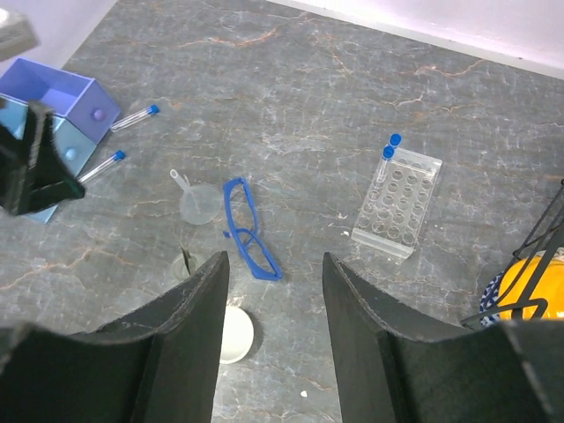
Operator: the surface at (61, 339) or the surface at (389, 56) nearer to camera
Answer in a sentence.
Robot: The surface at (61, 339) is closer.
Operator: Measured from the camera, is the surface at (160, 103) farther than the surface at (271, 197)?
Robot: Yes.
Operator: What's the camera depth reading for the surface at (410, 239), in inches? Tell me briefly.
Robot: About 16.7 inches.
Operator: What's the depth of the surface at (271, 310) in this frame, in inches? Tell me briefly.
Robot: 17.2 inches from the camera.
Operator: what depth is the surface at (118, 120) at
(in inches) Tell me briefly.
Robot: Estimated at 22.7 inches.
